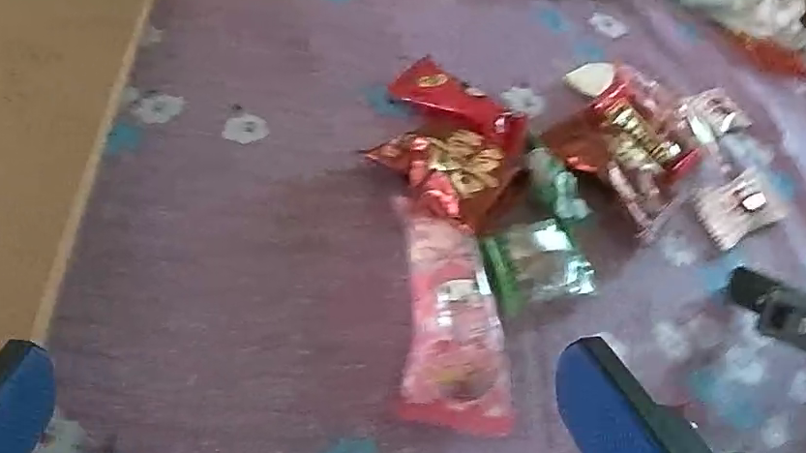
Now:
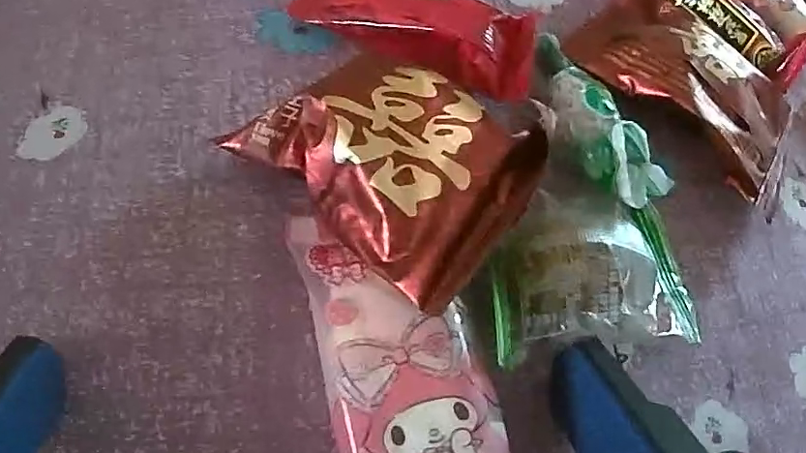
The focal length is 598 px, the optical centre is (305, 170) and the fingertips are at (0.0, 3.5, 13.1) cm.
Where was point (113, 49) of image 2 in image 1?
[275, 87]
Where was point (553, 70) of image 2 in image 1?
[532, 147]
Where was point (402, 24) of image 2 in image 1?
[453, 109]
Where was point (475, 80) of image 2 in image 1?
[495, 143]
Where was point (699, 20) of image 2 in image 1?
[625, 133]
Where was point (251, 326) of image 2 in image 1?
[367, 248]
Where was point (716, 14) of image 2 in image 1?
[638, 131]
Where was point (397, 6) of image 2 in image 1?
[451, 98]
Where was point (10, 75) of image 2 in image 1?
[206, 87]
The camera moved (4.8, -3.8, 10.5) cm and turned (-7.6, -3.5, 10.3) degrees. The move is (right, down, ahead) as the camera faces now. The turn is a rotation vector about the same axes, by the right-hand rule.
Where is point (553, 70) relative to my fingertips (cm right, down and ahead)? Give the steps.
Match in image 1: (532, 147)
Lens distortion: noticeable, but triangulation still works here
Without the rotation = (532, 147) rotated by (7.6, 3.5, -10.3) degrees = (564, 20)
Parallax in y = 20 - 70 = -50 px
Pixels from centre = 20 - 170 = -150 px
Depth = (focal length * move down - pixels from centre * move ahead) / parallax = (598 * (-3.8) - (-150) * 10.5) / (-50) = (-2272.4 - (-1575)) / (-50) = -697.4 / (-50) = 13.9 cm
Right of the camera ~ 6.2 cm
Down from the camera ~ -2.5 cm
From the fingertips = (right, down, depth) - fingertips = (6.2, -2.5, 13.9) - (0.0, 3.5, 13.1) = (6.2, -6.0, 0.8) cm
Between the fingers? no
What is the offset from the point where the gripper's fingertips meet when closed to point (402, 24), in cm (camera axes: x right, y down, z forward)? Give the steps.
Match in image 1: (453, 109)
Lens distortion: small
Without the rotation = (453, 109) rotated by (7.6, 3.5, -10.3) degrees = (475, -4)
Parallax in x = 475 - 402 = 73 px
Pixels from centre = 475 - 305 = 170 px
Depth = (focal length * move right - pixels from centre * move ahead) / parallax = (598 * 4.8 - 170 * 10.5) / 73 = (2870.4 - 1785) / 73 = 1085.4 / 73 = 14.9 cm
Right of the camera = (x - centre x) * depth / focal length = (402 - 305) * 14.9 / 598 = 2.4 cm
Down from the camera = (y - centre y) * depth / focal length = (24 - 170) * 14.9 / 598 = -3.6 cm
From the fingertips = (right, down, depth) - fingertips = (2.4, -3.6, 14.9) - (0.0, 3.5, 13.1) = (2.4, -7.1, 1.8) cm
Between the fingers? no
